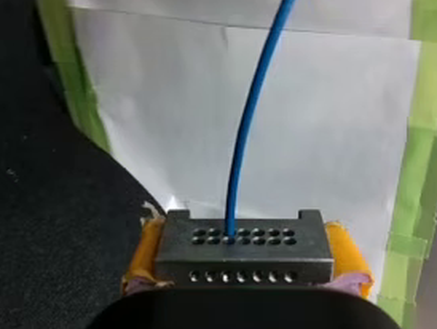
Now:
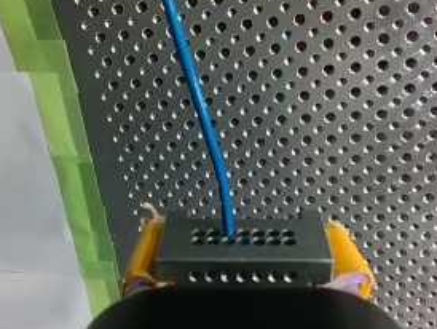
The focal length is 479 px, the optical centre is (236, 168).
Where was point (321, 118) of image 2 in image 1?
out of view
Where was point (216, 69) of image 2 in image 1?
out of view
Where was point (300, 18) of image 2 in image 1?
out of view
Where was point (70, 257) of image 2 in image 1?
[381, 228]
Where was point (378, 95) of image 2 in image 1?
out of view
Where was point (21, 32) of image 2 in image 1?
[432, 1]
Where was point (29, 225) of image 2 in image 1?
[348, 191]
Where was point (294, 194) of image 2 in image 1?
out of view
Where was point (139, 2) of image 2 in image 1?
out of view
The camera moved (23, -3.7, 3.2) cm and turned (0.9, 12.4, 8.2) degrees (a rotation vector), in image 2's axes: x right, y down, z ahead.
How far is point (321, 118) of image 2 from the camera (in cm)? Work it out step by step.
In image 1: out of view, so can't triangulate
Estimated depth ≈ 39.5 cm
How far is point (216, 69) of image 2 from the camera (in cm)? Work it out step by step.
In image 1: out of view, so can't triangulate
Estimated depth ≈ 38.8 cm
